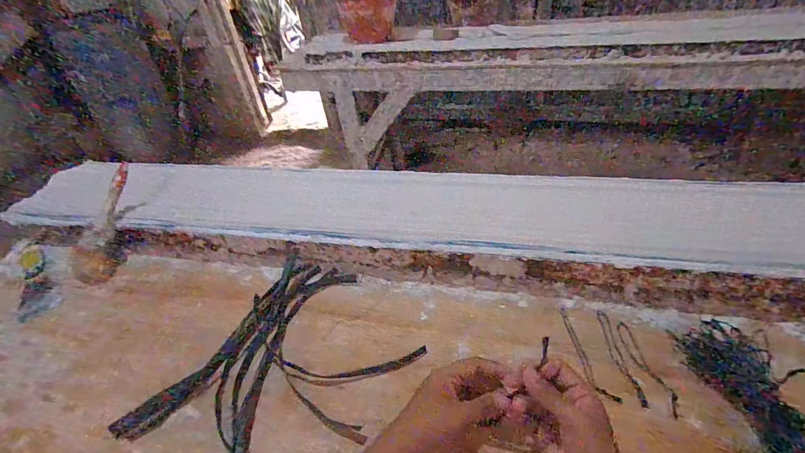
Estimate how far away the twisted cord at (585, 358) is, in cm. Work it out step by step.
Opposite edges: (560, 307), (620, 403)
Actual span parallel to the image plane ≈ 13.2 cm
Span in pixels = sqrt((620 - 560)^2 + (403 - 307)^2) = 113 px
Focal length ≈ 390 px
Distance = focal length * actual span / span in pixels = 390 * 13.2 / 113 = 45.6 cm
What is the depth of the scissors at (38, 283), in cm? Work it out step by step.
Opposite edges: (35, 243), (33, 318)
Actual span parallel to the image plane ≈ 12.2 cm
Span in pixels = sqrt((35 - 33)^2 + (318 - 243)^2) = 75 px
Distance = focal length * actual span / span in pixels = 390 * 12.2 / 75 = 63.4 cm
